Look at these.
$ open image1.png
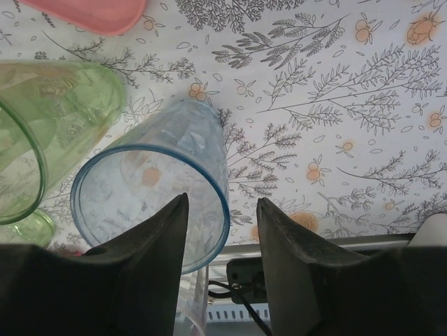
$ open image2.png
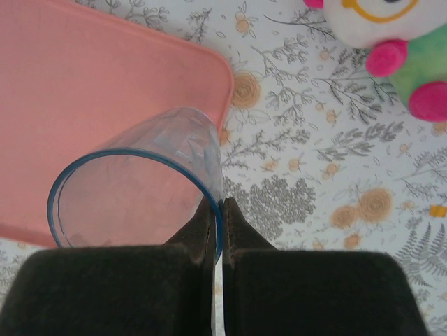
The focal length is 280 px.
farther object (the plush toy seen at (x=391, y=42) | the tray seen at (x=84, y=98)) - the tray
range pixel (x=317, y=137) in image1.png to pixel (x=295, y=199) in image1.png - 7.2 cm
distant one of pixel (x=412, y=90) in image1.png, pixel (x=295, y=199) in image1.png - pixel (x=295, y=199) in image1.png
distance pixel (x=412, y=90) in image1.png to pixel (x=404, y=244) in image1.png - 18.0 cm
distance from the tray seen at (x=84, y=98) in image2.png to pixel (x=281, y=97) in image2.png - 21.4 cm
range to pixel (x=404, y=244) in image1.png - 31.6 cm
